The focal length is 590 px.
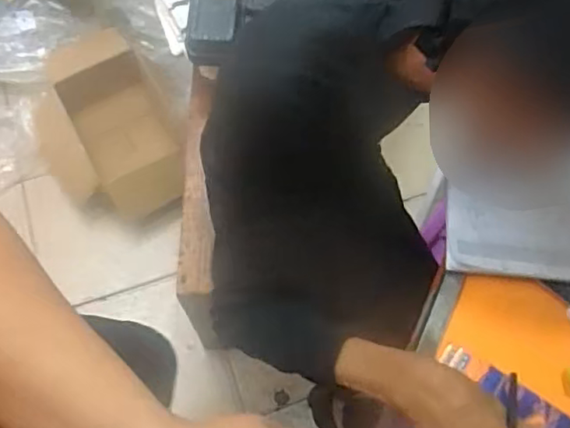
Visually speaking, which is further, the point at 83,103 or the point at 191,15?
the point at 83,103

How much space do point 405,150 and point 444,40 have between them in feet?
3.783

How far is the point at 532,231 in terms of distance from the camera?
2.124 feet

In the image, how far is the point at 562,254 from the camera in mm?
642

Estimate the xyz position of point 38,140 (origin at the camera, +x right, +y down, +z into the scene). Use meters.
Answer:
(-0.691, -0.205, 1.634)

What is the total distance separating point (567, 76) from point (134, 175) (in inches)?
49.71

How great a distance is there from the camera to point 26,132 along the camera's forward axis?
1634 millimetres

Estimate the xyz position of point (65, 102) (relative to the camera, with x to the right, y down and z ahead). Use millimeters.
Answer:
(-628, -319, 1668)

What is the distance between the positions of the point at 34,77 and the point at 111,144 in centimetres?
27.9

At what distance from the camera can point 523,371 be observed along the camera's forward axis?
0.628 m

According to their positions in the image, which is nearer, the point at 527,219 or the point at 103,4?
the point at 527,219

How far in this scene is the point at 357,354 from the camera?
554 mm

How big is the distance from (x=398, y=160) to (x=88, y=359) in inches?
53.47

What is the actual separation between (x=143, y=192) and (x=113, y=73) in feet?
1.250

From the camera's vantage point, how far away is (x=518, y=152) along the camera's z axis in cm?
55.6

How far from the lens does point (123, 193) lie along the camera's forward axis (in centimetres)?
158.7

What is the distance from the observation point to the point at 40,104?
1.648m

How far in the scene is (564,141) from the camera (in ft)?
1.753

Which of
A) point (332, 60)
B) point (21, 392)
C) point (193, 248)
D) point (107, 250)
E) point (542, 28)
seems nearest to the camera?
point (21, 392)

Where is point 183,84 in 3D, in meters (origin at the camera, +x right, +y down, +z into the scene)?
(-0.290, -0.369, 1.663)

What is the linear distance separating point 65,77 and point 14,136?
0.723 ft

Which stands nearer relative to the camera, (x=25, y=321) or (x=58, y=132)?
(x=25, y=321)

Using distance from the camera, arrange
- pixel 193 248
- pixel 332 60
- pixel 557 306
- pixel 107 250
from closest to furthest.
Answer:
pixel 332 60, pixel 557 306, pixel 193 248, pixel 107 250
